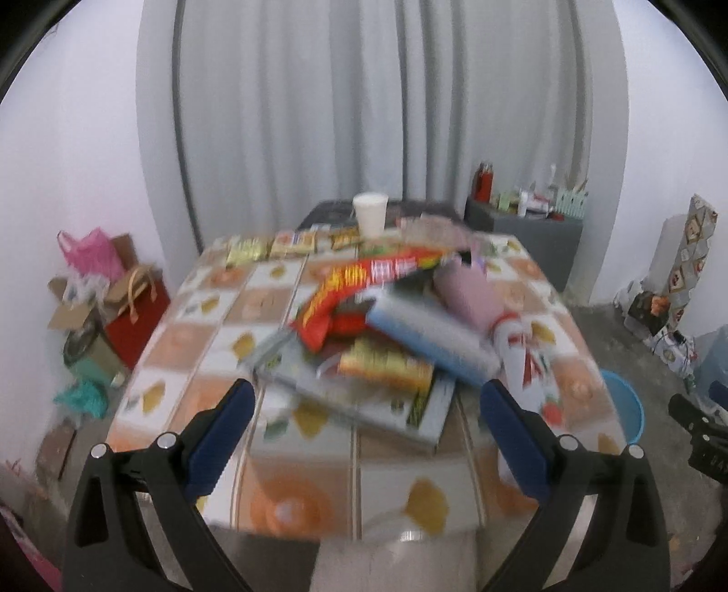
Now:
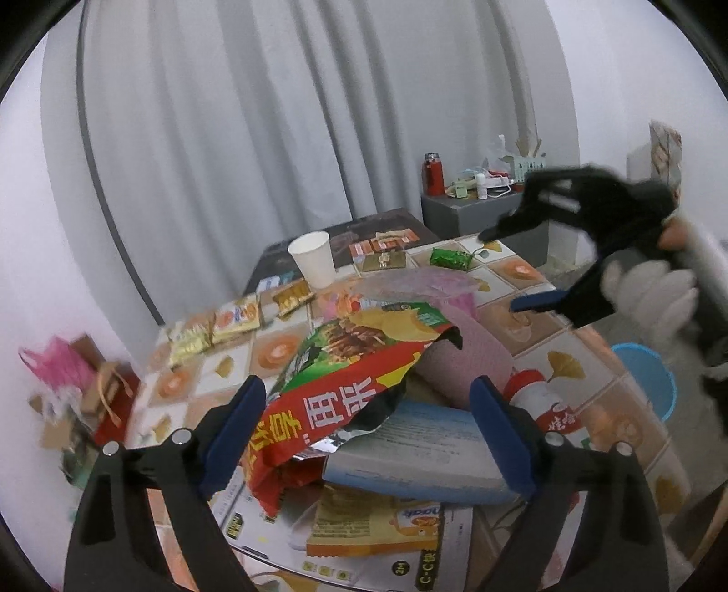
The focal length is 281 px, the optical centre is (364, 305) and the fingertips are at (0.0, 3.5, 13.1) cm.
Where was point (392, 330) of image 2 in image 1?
[430, 246]
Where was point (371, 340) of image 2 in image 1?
[418, 246]
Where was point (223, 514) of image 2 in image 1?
[264, 351]
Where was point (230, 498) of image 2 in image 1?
[275, 341]
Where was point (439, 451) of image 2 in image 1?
[442, 324]
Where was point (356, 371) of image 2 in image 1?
[406, 254]
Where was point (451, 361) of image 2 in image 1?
[460, 286]
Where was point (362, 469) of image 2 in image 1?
[394, 315]
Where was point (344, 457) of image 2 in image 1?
[386, 304]
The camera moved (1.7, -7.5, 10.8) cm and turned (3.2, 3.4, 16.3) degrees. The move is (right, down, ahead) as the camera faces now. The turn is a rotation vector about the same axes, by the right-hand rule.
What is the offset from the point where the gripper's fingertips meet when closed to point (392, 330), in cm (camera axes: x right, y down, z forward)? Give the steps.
In image 1: (430, 246)
Lens distortion: small
Corrected for the turn = (430, 246) rotated by (-3.2, -3.4, -16.3) degrees = (396, 249)
Shift in y = 249 - 330 = -81 px
Pixels from centre = 249 - 305 = -56 px
Depth = (focal length * move down - pixels from centre * move ahead) / shift = (281 * (-7.5) - (-56) * 10.8) / (-81) = (-2107.5 - (-604.8)) / (-81) = -1502.7 / (-81) = 18.6 cm
Right of the camera = (x - centre x) * depth / focal length = (392 - 364) * 18.6 / 281 = 1.9 cm
Down from the camera = (y - centre y) * depth / focal length = (330 - 305) * 18.6 / 281 = 1.7 cm
Offset = (right, down, depth) - fingertips = (1.9, 1.7, 18.6) - (0.0, 3.5, 13.1) = (1.9, -1.8, 5.5) cm
Would the fingertips close on that exact spot? no
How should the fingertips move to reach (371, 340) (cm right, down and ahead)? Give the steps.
In image 1: (418, 246)
Lens distortion: small
Corrected for the turn = (418, 246) rotated by (-3.2, -3.4, -16.3) degrees = (384, 252)
Shift in y = 252 - 340 = -88 px
Pixels from centre = 252 - 305 = -53 px
Depth = (focal length * move down - pixels from centre * move ahead) / shift = (281 * (-7.5) - (-53) * 10.8) / (-88) = (-2107.5 - (-572.4)) / (-88) = -1535.1 / (-88) = 17.4 cm
Right of the camera = (x - centre x) * depth / focal length = (371 - 364) * 17.4 / 281 = 0.4 cm
Down from the camera = (y - centre y) * depth / focal length = (340 - 305) * 17.4 / 281 = 2.2 cm
Offset = (right, down, depth) - fingertips = (0.4, 2.2, 17.4) - (0.0, 3.5, 13.1) = (0.4, -1.3, 4.3) cm
Would the fingertips close on that exact spot? no
